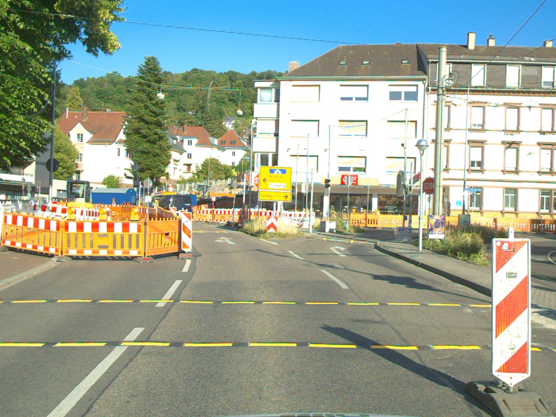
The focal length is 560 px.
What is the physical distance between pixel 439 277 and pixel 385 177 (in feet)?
118

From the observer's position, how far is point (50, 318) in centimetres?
760

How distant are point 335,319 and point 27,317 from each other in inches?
164

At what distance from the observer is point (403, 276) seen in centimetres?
1262

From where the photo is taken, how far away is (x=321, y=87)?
4921 centimetres

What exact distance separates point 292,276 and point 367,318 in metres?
4.54

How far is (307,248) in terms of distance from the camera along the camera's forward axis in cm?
2049

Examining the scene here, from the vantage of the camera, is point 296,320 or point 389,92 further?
point 389,92

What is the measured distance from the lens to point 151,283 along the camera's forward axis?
10.9 meters

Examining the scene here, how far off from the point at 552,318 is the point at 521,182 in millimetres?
42898

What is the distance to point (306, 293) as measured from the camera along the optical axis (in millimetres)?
9949

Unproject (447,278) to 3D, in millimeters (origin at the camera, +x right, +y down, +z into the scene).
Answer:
(3820, 1504, 12589)

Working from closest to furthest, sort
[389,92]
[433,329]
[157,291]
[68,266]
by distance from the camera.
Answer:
[433,329], [157,291], [68,266], [389,92]

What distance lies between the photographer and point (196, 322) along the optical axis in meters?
7.39

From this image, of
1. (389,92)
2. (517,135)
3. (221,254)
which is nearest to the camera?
(221,254)

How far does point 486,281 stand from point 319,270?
3836mm

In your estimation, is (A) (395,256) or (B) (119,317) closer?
(B) (119,317)

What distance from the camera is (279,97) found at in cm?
5051

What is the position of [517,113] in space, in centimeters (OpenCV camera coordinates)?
(2053, -772, 4734)

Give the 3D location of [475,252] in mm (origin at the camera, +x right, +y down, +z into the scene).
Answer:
(6039, 1274, 17006)

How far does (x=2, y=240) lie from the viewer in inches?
622

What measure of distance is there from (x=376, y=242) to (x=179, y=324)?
18.7m

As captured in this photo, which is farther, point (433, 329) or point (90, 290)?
point (90, 290)
